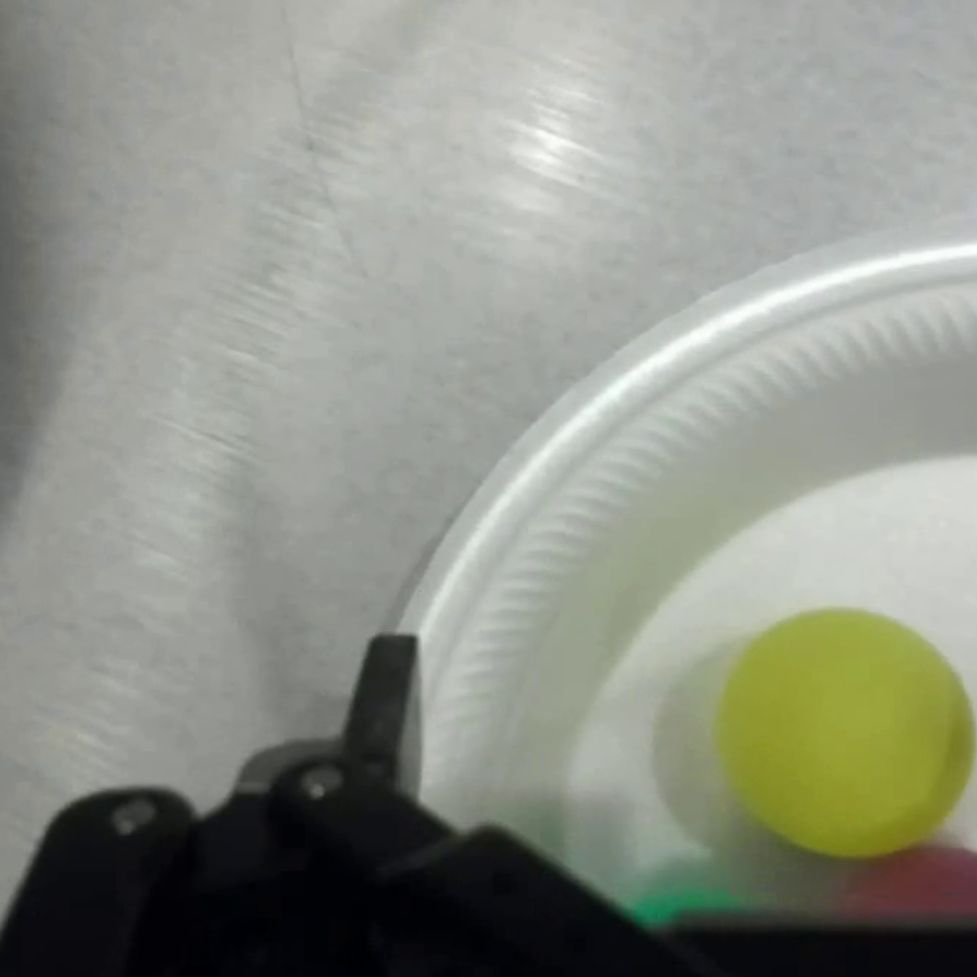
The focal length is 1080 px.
I'm about to grab the yellow ball. How wide is it?
1.5 inches
Report the depth value at the yellow ball.
6.4 inches
